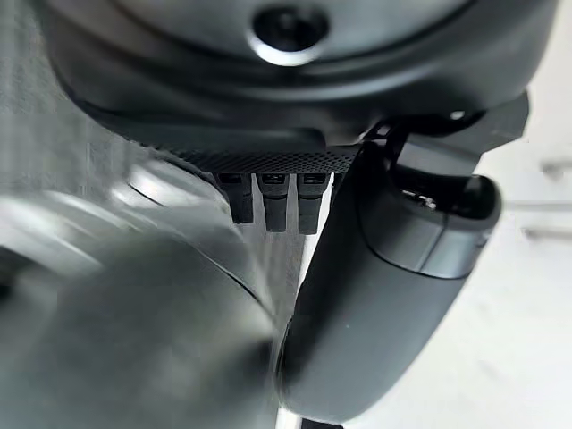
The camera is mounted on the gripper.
Looking through the camera, the surface at 368,288 is about 6.5 centimetres away.
The estimated distance from the surface at 368,288 to the surface at 312,149 is 3.8 centimetres.
The surface at 201,108 and the surface at 17,46 sit about 58.8 centimetres from each other.
From where the picture was taken, the surface at 312,149 is about 7.1 centimetres away.
